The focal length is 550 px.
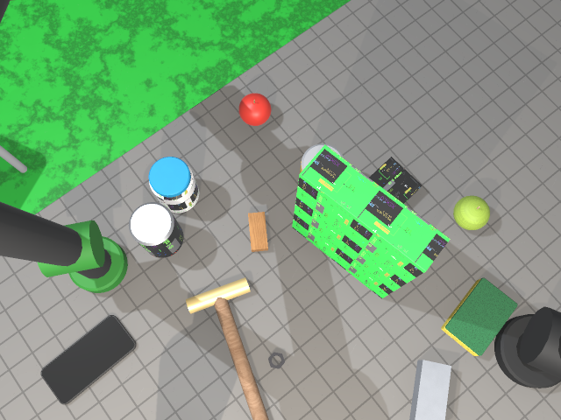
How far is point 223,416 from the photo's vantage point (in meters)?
0.93

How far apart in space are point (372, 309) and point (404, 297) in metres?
0.06

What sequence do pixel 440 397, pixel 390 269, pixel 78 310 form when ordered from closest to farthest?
1. pixel 390 269
2. pixel 440 397
3. pixel 78 310

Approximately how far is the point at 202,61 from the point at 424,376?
1.59 metres

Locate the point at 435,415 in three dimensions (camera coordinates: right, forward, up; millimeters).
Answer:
(250, 897, -333)

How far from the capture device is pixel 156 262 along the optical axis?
99.4 cm

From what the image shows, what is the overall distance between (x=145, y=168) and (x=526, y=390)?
30.83 inches

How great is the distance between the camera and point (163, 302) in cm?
97.5

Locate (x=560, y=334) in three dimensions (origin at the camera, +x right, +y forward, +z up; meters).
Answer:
(0.402, 0.794, -0.179)

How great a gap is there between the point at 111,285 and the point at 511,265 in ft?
2.33

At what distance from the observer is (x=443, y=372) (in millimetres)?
915

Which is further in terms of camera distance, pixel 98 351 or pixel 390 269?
pixel 98 351

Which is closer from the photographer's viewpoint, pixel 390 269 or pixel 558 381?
pixel 390 269

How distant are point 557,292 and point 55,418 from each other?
0.89m

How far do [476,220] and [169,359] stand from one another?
0.58 m

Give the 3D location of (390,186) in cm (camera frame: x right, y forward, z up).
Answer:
(20.1, 101.0, 4.2)

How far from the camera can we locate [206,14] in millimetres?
2200

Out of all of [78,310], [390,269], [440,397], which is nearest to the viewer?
[390,269]

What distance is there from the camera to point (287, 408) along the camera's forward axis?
3.051 feet

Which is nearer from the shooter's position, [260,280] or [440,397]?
[440,397]

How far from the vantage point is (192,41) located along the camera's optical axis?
7.104 ft

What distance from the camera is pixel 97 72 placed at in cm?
212.3

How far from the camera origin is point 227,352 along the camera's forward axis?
953 millimetres
